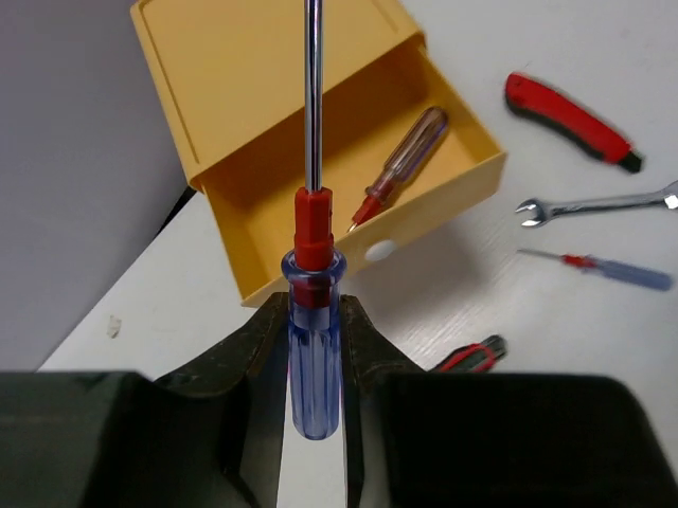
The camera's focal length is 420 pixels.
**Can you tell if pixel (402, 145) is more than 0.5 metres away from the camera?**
No

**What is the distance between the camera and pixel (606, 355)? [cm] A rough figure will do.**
Around 37 centimetres.

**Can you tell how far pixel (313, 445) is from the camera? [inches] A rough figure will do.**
I'd estimate 17 inches.

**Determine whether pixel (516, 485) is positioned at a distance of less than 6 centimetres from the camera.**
Yes

